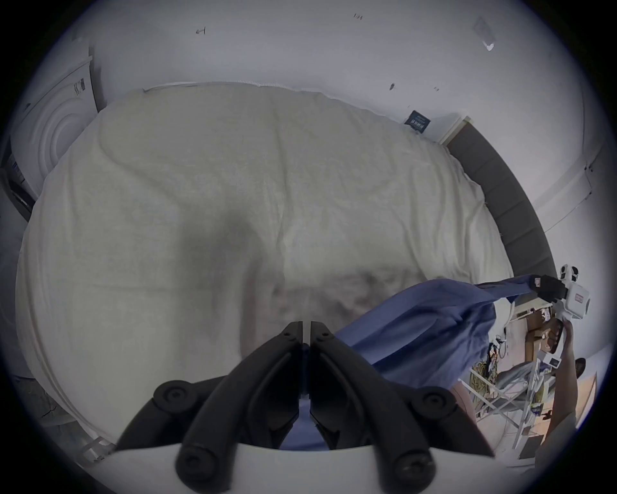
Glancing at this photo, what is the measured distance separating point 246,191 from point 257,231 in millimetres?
79

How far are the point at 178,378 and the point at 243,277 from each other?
0.17 m

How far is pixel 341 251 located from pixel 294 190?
0.14 metres

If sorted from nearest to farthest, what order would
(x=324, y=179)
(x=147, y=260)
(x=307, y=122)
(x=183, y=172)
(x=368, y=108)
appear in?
(x=147, y=260), (x=183, y=172), (x=324, y=179), (x=307, y=122), (x=368, y=108)

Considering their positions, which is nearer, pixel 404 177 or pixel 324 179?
pixel 324 179

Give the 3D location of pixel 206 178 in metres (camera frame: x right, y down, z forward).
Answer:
(-0.180, -0.123, 0.274)

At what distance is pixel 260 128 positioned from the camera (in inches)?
14.84

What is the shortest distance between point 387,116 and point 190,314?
124.7 cm

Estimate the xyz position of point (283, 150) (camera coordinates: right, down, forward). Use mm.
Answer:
(-56, -211, 358)

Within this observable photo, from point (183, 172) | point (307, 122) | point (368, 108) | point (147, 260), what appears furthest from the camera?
point (368, 108)

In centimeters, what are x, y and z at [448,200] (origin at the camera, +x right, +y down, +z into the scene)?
(51.3, -17.2, 52.7)

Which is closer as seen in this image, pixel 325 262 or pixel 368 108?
pixel 325 262

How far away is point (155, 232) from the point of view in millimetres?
211

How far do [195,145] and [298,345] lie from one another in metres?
0.41

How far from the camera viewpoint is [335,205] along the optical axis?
13.07 inches

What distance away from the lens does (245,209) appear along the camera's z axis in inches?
10.72

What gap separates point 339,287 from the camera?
0.27 meters

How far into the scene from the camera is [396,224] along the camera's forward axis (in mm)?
370

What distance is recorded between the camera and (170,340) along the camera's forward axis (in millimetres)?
168

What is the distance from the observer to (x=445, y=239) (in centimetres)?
42.5

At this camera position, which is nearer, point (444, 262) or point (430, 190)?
point (444, 262)

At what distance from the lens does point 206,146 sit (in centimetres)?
30.4

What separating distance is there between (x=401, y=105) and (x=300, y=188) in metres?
1.02
